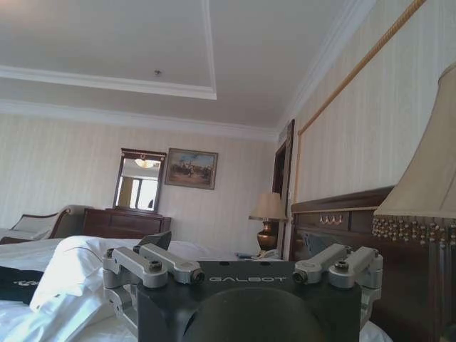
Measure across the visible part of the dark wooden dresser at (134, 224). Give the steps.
Actual size: about 117.7 cm
Endpoints: (84, 222), (170, 226)
Size in pixels = sqrt((170 - 84)^2 + (226 - 222)^2) = 86 px
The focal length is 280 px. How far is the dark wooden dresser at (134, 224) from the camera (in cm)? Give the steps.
Distance = focal length * actual size / size in pixels = 280 * 117.7 / 86 = 383.2 cm
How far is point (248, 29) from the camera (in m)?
2.23
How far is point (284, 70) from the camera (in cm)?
275.0
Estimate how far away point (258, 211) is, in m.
3.02
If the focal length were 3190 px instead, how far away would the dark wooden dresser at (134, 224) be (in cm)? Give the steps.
Distance = focal length * actual size / size in pixels = 3190 * 117.7 / 86 = 4365.8 cm
